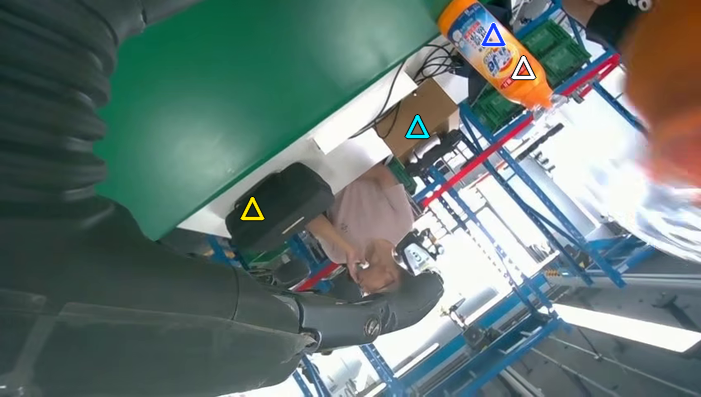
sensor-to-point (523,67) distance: 25.2 inches
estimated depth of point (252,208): 34.7 inches
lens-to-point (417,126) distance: 37.6 inches
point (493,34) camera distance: 25.8 inches
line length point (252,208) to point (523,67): 25.9 inches
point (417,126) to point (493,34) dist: 13.0 inches
